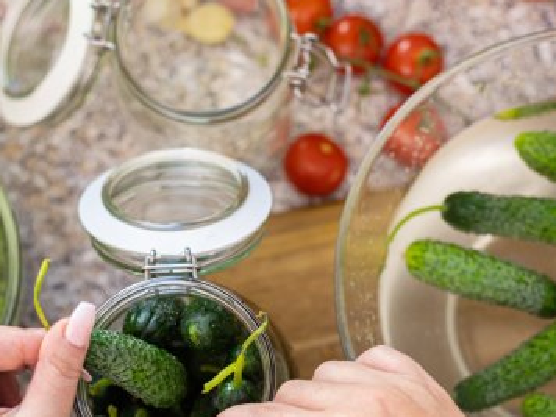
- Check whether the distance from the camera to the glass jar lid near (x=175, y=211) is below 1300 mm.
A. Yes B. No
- A. Yes
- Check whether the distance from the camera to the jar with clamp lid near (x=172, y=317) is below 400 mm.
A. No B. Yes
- A. No
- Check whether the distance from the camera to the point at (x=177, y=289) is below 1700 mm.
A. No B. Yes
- B. Yes
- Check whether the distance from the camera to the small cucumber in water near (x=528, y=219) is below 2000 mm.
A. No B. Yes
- B. Yes
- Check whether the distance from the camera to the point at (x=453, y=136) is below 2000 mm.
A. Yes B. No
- A. Yes
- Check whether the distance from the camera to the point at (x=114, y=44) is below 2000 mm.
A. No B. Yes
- B. Yes
